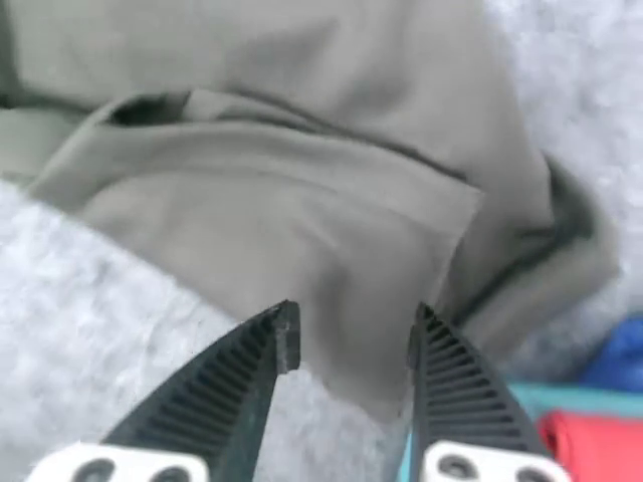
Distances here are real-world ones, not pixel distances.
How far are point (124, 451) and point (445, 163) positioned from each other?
0.418ft

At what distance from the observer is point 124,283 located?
0.157 metres

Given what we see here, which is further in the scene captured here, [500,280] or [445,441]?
[500,280]

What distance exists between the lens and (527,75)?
15.5 centimetres

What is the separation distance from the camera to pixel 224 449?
3.14 inches

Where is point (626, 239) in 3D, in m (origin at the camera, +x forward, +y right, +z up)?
(0.179, 0.116, 0.001)

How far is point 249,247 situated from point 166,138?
45 millimetres

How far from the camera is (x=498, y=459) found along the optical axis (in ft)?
0.238

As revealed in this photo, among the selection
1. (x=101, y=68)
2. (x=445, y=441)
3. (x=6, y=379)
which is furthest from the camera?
(x=6, y=379)

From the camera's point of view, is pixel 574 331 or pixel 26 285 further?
pixel 574 331

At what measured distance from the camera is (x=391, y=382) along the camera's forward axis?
0.178 metres

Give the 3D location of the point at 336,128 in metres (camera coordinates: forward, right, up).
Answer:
(0.152, 0.002, 0.038)

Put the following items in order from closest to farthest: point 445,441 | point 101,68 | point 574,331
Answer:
point 445,441 → point 101,68 → point 574,331

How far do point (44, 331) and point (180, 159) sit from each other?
0.078 m

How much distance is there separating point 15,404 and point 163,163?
0.105m

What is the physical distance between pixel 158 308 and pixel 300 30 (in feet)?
0.346

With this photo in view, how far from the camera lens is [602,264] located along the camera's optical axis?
0.499ft

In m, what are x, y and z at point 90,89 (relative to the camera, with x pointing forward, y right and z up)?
(0.138, -0.073, 0.046)

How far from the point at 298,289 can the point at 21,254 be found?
0.092 m

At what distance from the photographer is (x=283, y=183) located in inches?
6.08

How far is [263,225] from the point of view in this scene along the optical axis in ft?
0.515

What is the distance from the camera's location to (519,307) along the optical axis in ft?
0.535

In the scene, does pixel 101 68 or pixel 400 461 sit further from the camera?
pixel 400 461
